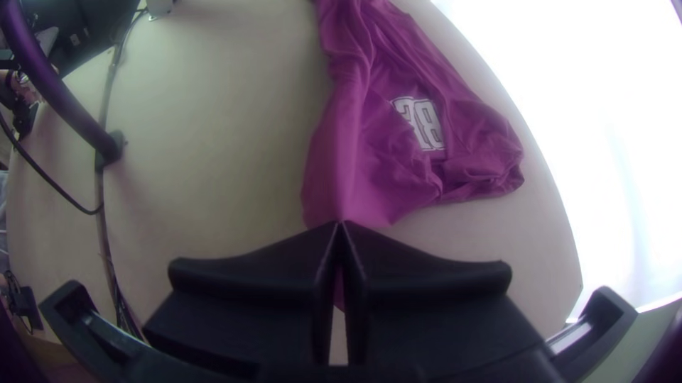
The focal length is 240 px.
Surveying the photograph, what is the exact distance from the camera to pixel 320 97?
0.315 metres

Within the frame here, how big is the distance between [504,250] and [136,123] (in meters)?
0.550

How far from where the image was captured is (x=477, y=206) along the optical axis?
0.305 metres

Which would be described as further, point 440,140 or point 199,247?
point 440,140

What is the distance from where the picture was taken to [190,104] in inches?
10.58

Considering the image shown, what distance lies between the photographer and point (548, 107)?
0.405m

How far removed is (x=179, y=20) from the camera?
32.8 centimetres

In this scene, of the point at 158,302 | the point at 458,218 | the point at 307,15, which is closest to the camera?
the point at 158,302

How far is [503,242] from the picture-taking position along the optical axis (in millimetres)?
292

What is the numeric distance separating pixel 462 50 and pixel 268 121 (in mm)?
465

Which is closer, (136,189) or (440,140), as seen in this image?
(136,189)

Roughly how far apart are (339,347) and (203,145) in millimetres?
264

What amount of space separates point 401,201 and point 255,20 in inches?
14.96

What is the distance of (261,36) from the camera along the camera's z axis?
343mm

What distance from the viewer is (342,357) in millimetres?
182

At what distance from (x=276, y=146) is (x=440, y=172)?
20.5 centimetres

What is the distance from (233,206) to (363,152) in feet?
0.500

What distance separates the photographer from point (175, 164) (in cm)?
23.5

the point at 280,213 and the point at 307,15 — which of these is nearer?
the point at 280,213

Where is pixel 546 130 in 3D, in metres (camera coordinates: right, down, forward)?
(0.486, -0.077, 0.423)

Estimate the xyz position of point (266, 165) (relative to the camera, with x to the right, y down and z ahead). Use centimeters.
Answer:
(-8.4, 0.3, 26.2)

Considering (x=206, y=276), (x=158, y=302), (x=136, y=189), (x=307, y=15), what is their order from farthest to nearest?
(x=307, y=15) → (x=136, y=189) → (x=158, y=302) → (x=206, y=276)

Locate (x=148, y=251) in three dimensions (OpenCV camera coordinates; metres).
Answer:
(-0.209, 0.096, 0.189)
